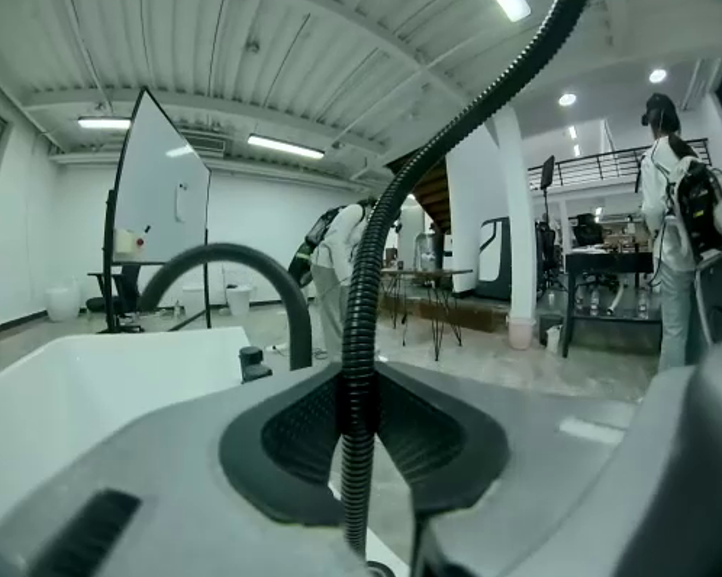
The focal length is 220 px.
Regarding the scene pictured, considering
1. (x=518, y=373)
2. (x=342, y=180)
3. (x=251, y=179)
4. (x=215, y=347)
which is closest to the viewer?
(x=215, y=347)

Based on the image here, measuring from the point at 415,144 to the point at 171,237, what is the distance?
334.7 centimetres

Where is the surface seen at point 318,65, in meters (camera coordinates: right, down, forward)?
(-0.430, -2.264, 1.550)

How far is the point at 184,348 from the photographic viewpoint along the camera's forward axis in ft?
1.935

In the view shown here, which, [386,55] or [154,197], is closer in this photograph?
[154,197]

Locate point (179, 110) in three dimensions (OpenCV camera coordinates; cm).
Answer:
(-239.1, -224.0, 176.5)

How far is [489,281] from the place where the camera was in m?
2.683

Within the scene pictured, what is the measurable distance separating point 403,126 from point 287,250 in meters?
2.994

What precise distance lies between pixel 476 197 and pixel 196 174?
127.54 inches

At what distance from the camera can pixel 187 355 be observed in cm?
54.7

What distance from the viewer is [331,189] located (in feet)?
14.527

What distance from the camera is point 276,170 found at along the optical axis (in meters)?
3.427

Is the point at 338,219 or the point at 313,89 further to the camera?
the point at 313,89

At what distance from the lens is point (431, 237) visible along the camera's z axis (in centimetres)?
403.5

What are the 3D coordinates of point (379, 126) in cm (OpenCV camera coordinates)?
(29.2, -242.4, 277.0)

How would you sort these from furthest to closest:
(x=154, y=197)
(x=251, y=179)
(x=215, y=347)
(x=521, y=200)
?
(x=251, y=179) → (x=521, y=200) → (x=154, y=197) → (x=215, y=347)

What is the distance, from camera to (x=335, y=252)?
1.500 metres

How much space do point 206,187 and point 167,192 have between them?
71.8cm

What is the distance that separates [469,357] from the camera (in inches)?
69.92

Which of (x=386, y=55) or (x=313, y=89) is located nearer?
(x=386, y=55)

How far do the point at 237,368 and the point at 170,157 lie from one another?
4.537 feet

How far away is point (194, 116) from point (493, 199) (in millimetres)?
4346

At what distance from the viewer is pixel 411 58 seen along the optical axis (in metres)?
1.324
